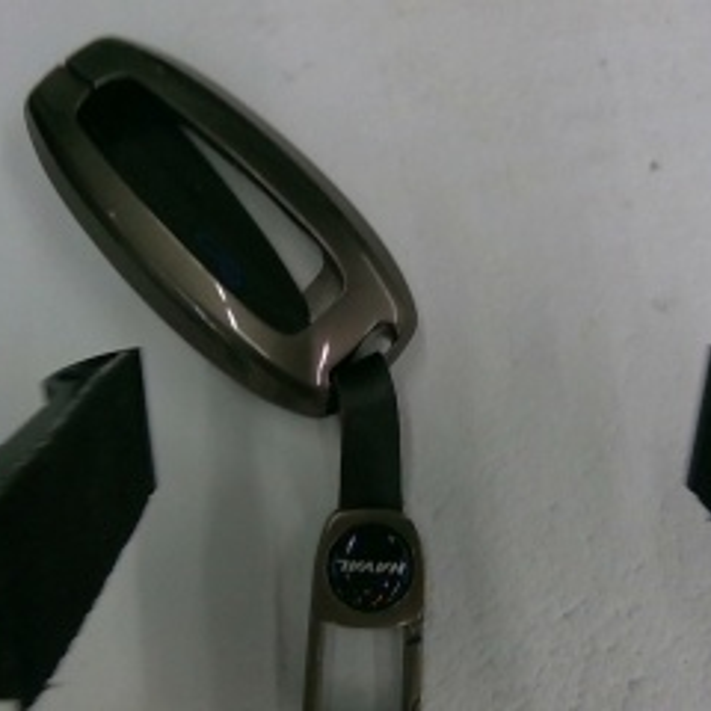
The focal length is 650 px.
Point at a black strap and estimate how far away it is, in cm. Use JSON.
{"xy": [359, 377], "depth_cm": 11.8}
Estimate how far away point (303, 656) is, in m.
0.120
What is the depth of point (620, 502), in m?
0.129
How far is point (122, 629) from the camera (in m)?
0.119
